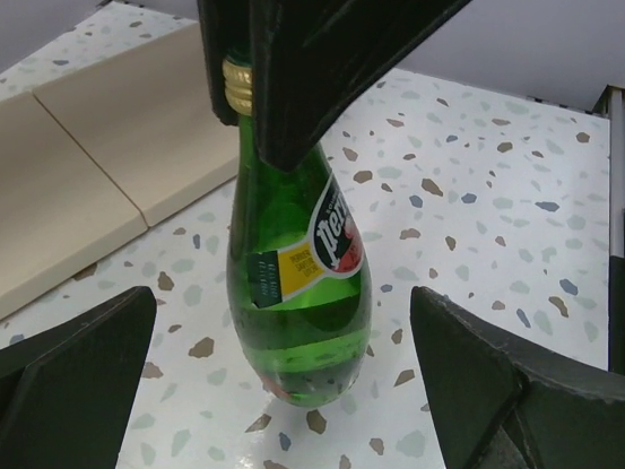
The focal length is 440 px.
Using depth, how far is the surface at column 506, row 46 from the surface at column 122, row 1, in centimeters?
59.0 cm

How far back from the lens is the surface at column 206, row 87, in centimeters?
48.2 cm

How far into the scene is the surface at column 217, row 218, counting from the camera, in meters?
0.402 m

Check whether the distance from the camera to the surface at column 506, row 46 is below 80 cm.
Yep

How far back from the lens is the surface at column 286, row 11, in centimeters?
10.0 cm

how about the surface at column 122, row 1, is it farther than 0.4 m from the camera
Yep

